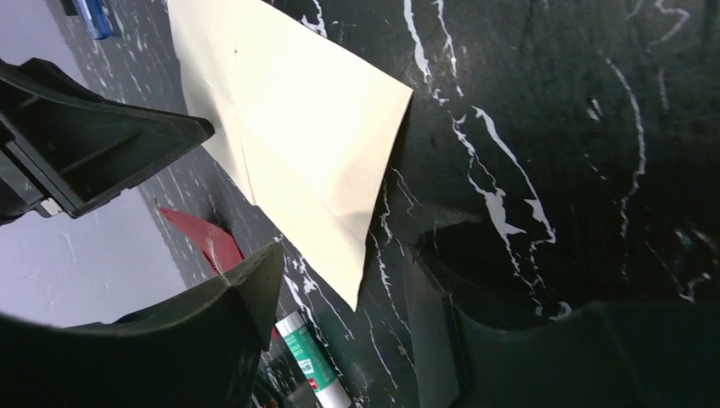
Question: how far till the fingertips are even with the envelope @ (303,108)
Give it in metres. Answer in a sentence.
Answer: The gripper's remaining advance to be level with the envelope @ (303,108) is 0.062 metres.

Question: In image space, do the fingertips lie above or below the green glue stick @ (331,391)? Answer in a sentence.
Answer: In the image, the fingertips are above the green glue stick @ (331,391).

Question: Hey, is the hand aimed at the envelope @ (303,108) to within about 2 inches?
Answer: Yes

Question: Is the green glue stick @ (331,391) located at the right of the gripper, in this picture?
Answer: No

